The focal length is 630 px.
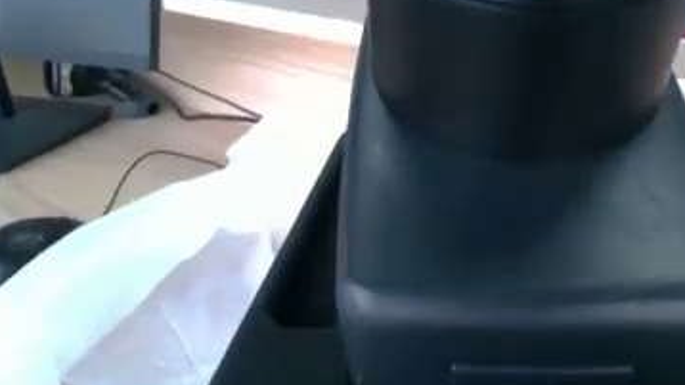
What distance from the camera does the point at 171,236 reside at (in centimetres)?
40.3

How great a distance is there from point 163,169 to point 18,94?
0.960 feet

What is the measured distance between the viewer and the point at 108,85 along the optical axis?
854 millimetres

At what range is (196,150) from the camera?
0.737m

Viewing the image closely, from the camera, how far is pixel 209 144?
74.5 centimetres

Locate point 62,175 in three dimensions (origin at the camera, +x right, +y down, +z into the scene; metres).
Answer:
(-0.286, -0.019, 0.698)

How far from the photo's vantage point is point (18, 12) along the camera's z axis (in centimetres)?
62.0

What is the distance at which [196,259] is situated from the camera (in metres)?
0.401

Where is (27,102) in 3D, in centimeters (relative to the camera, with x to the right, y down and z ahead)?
(-38.8, -11.4, 84.2)

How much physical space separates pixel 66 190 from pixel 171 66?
21.8cm

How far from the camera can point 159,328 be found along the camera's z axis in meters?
0.372

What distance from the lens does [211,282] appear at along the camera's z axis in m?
0.395

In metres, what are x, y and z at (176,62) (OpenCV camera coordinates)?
(-0.200, -0.161, 0.800)

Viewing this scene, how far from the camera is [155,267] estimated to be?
0.392 meters
